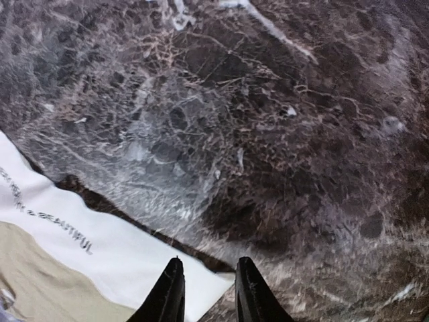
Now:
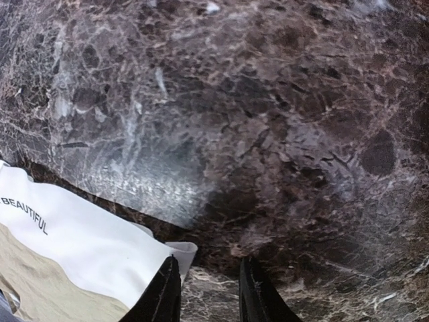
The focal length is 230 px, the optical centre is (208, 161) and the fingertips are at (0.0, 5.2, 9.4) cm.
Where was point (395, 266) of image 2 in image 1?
[370, 300]
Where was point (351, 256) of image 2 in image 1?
[341, 290]
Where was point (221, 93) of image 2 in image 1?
[283, 177]
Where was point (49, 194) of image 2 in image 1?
[103, 221]
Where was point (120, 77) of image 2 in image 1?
[206, 146]
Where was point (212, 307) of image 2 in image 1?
out of view
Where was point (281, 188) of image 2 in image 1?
[306, 243]
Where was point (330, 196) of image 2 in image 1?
[336, 250]
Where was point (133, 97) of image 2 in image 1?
[214, 165]
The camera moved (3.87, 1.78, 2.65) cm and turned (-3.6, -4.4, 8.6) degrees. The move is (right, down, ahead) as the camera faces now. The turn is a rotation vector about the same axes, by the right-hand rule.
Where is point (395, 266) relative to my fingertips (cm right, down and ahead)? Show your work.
Same point in image 1: (370, 300)
Lens distortion: too large to triangulate
Estimated depth: about 7.9 cm
Right of the camera: about 9.3 cm
Down from the camera: about 5.2 cm
Offset = (right, down, depth) - fingertips = (9.3, 5.2, 7.9) - (0.0, 5.2, 9.4) = (9.3, 0.0, -1.5) cm
Would the fingertips close on that exact spot? no
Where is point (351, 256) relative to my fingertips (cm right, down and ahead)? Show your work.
Same point in image 1: (341, 290)
Lens distortion: too large to triangulate
Estimated depth: about 8.2 cm
Right of the camera: about 6.3 cm
Down from the camera: about 4.2 cm
Offset = (right, down, depth) - fingertips = (6.3, 4.2, 8.2) - (0.0, 5.2, 9.4) = (6.3, -1.0, -1.2) cm
Would the fingertips close on that exact spot? no
